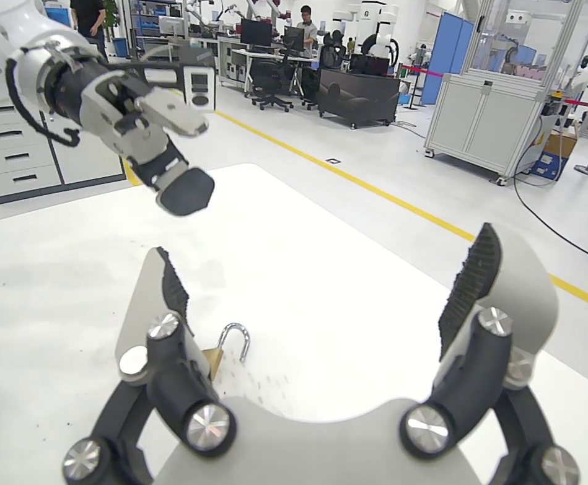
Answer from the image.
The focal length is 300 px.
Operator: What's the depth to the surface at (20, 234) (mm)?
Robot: 523 millimetres
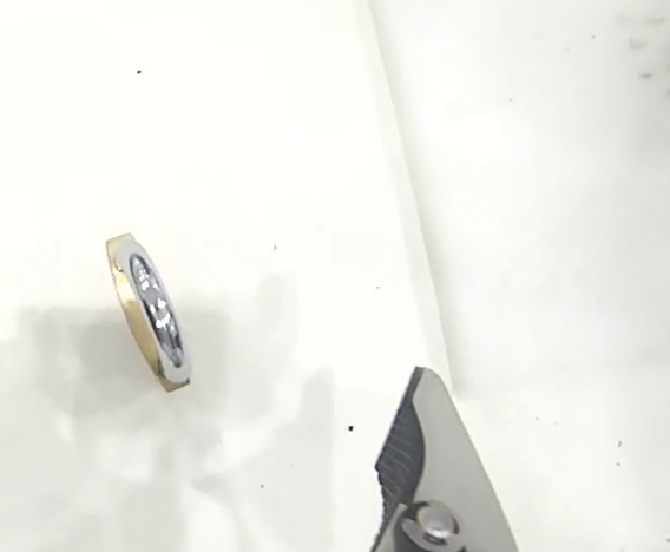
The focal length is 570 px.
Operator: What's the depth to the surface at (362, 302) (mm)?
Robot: 206 millimetres
